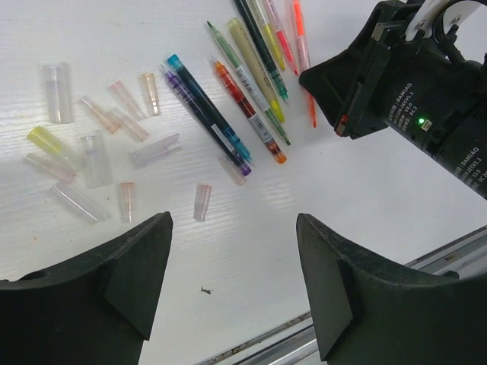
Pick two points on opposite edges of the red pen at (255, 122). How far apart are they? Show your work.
Physical size ≈ 12.0 cm
Edges: (212, 57), (283, 163)
Apparent size = √((283 - 212)² + (163 - 57)²) = 128 px
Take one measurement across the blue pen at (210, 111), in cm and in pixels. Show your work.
Physical size ≈ 11.2 cm
Edges: (170, 57), (247, 161)
Apparent size = √((247 - 170)² + (161 - 57)²) = 129 px
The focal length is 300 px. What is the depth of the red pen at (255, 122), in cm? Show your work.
Depth = focal length · physical size / apparent size = 300 · 12.0 / 128 = 28.1 cm
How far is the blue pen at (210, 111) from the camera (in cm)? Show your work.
Depth = focal length · physical size / apparent size = 300 · 11.2 / 129 = 26.0 cm
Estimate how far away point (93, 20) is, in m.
0.220
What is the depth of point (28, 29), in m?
0.204
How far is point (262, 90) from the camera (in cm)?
28.4
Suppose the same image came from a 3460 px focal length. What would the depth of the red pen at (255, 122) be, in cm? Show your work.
Depth = focal length · physical size / apparent size = 3460 · 12.0 / 128 = 324.4 cm
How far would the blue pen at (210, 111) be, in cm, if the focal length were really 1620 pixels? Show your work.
Depth = focal length · physical size / apparent size = 1620 · 11.2 / 129 = 140.7 cm
